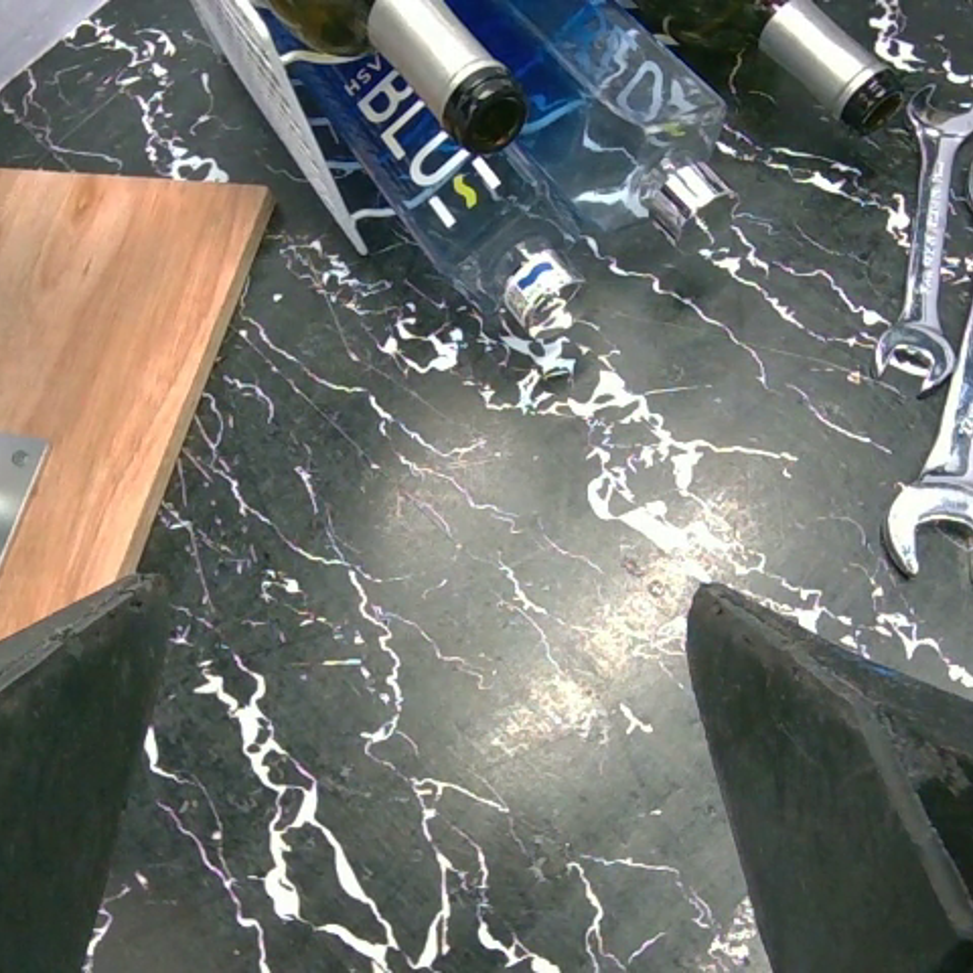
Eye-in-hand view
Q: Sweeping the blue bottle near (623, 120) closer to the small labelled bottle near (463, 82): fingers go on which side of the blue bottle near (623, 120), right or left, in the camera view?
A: right
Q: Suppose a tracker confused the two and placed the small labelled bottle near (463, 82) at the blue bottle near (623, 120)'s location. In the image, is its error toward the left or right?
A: right
